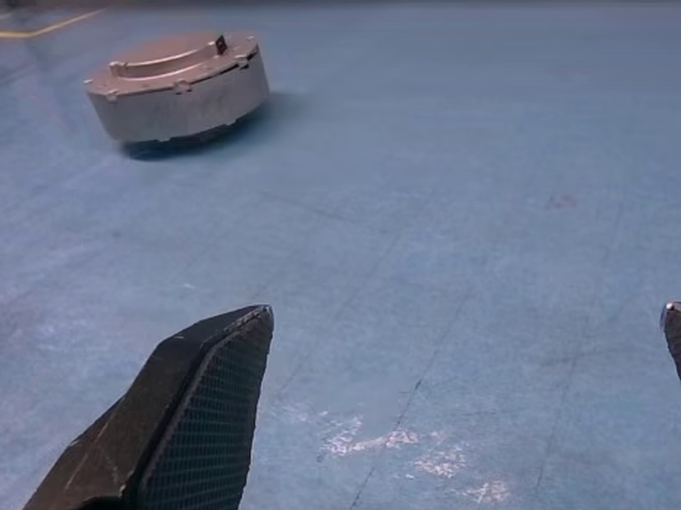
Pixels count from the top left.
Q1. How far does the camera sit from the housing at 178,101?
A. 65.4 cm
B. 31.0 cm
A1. B.

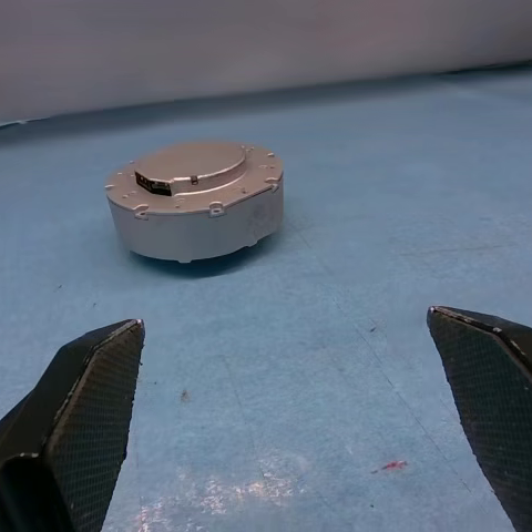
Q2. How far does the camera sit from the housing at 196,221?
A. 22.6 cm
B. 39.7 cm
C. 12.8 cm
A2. A.

